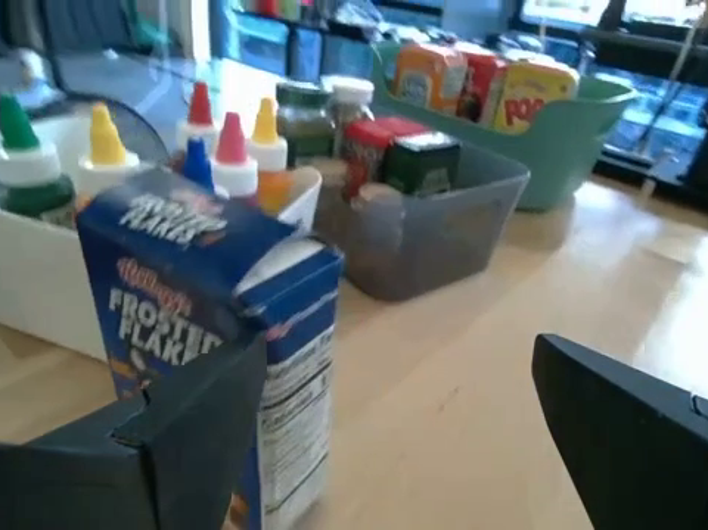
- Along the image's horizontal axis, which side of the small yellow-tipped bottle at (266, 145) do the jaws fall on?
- right
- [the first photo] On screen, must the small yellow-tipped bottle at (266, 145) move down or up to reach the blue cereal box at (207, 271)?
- down
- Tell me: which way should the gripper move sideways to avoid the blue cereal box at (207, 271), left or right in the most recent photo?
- right
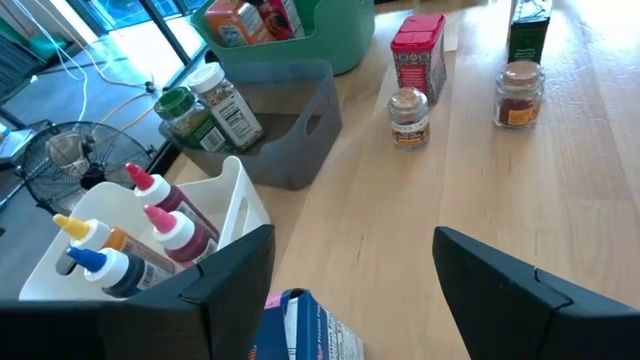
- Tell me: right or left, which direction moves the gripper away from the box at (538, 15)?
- left
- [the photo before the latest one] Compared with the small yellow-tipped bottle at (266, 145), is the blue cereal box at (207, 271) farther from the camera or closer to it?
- closer
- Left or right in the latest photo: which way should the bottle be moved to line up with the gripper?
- right
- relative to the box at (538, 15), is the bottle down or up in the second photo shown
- down
